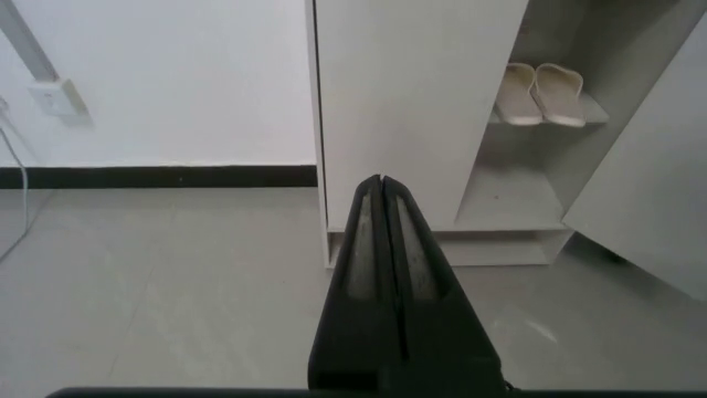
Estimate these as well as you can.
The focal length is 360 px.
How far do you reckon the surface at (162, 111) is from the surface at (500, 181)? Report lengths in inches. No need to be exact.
29
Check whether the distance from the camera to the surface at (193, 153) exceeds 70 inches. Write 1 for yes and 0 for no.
0
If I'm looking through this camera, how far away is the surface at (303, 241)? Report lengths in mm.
809
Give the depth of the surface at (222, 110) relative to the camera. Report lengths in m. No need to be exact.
0.77
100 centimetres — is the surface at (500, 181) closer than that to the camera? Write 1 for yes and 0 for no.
1
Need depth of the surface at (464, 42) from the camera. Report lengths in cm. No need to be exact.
42
